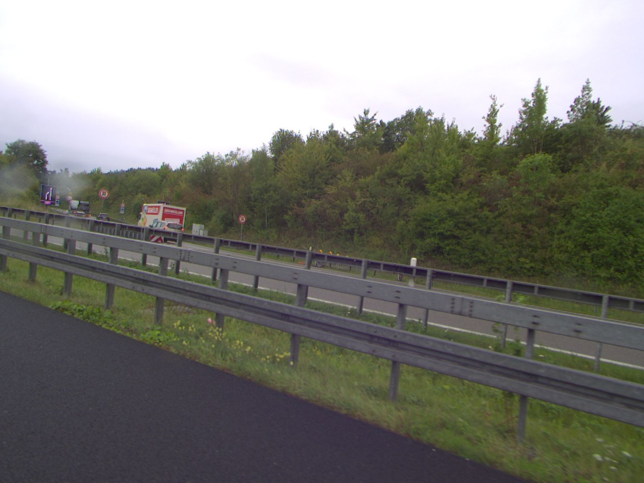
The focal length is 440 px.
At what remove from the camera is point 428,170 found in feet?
105

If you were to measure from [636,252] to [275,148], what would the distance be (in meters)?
46.3

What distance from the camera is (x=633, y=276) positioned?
2249 cm

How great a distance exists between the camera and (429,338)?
7.38 m

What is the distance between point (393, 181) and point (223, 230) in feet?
79.7

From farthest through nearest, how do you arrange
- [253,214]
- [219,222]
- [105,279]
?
[219,222], [253,214], [105,279]

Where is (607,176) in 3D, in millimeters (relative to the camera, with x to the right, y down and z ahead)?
(16020, -3510, 24218)

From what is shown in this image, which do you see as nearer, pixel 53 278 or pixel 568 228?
pixel 53 278

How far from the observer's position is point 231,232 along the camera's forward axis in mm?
50157

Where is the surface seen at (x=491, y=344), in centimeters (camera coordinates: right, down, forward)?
(280, 163, 711)

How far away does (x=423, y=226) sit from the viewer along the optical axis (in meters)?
30.7

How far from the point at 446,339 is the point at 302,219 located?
3584 cm

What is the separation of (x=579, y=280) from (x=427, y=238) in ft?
31.1

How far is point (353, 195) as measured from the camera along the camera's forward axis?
3697 centimetres

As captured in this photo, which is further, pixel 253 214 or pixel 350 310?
pixel 253 214

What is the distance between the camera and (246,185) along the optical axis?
5146cm

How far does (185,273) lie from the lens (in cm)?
1193

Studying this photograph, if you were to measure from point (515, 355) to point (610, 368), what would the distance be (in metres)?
1.31

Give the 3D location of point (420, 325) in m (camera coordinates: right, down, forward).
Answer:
(1.77, 1.45, 7.79)

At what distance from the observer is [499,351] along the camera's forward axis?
271 inches

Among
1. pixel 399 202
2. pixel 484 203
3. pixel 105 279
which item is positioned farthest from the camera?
pixel 399 202

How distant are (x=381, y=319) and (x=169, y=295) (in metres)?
3.85

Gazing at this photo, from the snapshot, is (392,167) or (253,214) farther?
(253,214)
